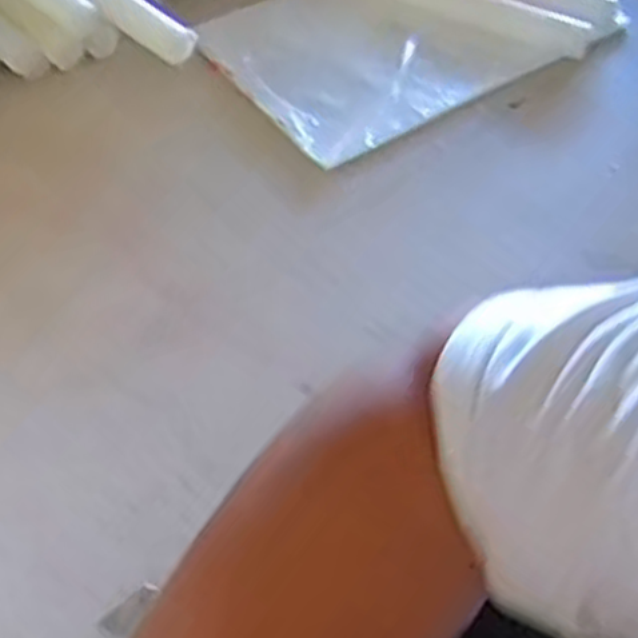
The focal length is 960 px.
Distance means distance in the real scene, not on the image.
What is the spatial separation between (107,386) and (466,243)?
207mm

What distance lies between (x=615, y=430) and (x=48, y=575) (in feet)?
0.826

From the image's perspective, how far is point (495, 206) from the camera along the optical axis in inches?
21.26

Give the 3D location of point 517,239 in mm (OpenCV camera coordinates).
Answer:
(108, -44, 532)

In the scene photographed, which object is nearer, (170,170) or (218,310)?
(218,310)

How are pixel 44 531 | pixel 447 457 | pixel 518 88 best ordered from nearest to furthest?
pixel 447 457 → pixel 44 531 → pixel 518 88

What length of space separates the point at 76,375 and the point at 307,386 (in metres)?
0.113

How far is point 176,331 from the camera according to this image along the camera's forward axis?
483mm

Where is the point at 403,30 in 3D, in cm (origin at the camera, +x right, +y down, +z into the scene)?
(5.9, -20.0, 65.7)

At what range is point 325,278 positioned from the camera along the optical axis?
0.511 m

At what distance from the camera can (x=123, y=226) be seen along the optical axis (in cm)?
52.0

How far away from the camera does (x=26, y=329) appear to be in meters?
0.483

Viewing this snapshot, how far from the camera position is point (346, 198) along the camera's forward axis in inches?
21.17

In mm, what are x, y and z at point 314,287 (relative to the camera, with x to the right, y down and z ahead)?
(-3, -17, 508)

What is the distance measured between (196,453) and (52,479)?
2.60 inches

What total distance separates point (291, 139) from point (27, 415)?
22.9cm

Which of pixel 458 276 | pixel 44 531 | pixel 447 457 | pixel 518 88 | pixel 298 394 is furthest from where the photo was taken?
pixel 518 88

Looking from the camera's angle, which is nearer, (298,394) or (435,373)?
(435,373)

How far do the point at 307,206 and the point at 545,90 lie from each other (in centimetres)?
18.2

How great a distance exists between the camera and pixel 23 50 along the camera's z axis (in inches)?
22.87

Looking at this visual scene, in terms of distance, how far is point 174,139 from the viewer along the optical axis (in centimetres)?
56.3

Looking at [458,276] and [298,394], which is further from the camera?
[458,276]

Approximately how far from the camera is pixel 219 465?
0.444 metres
